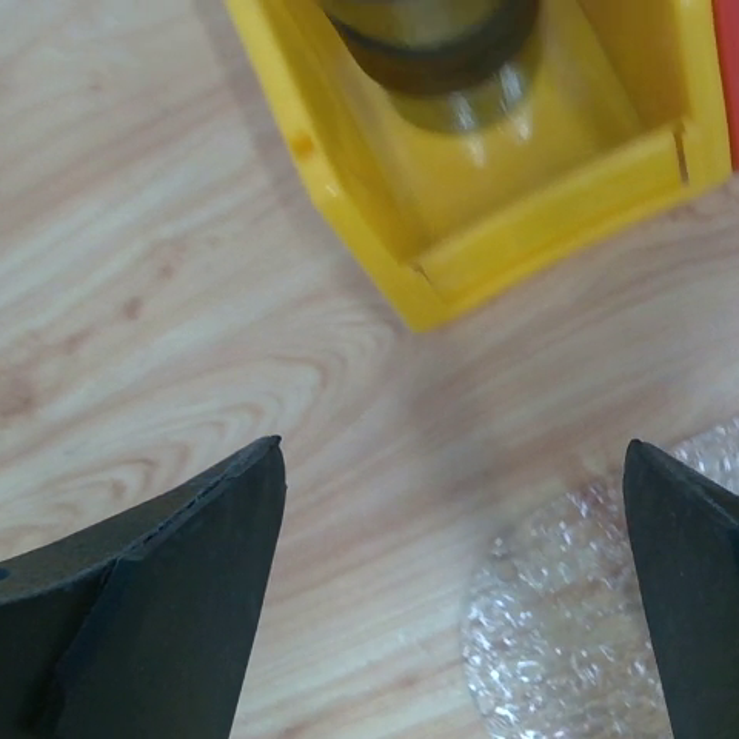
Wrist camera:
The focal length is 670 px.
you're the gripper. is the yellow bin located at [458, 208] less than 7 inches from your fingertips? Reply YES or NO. YES
